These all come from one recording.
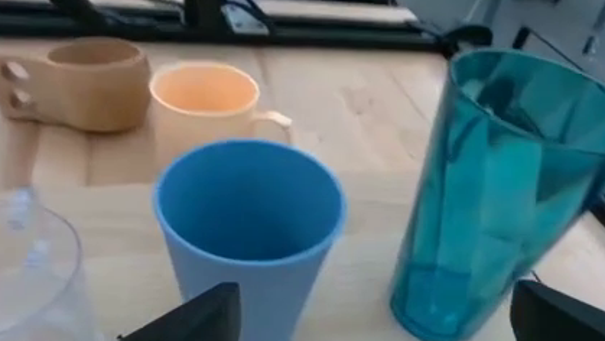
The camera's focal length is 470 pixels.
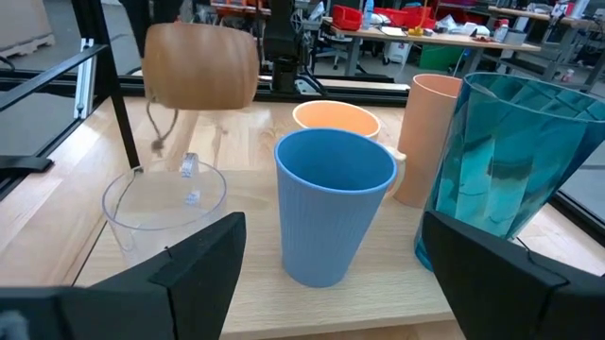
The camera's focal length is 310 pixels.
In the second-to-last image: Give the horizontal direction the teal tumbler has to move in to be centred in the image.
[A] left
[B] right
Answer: A
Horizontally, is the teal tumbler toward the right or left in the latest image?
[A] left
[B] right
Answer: B
